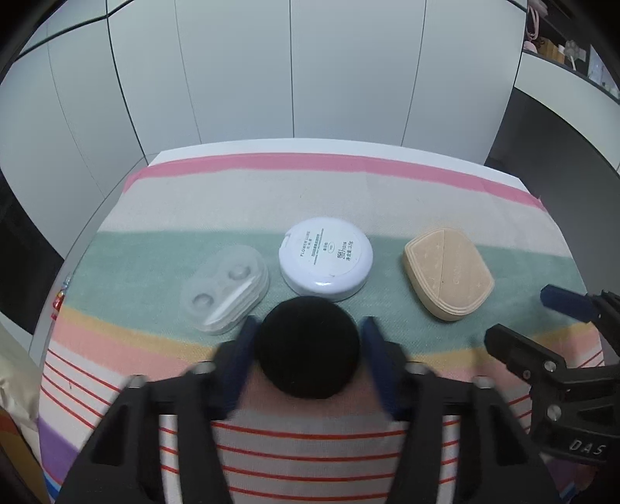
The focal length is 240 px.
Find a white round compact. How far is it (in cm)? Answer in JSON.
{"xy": [326, 258], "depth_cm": 12.4}
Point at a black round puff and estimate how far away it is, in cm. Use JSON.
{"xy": [305, 347], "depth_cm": 10.3}
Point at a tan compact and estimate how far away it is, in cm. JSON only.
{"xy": [447, 273], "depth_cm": 12.1}
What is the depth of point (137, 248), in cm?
15.7
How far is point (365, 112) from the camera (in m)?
0.79
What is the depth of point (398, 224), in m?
0.17
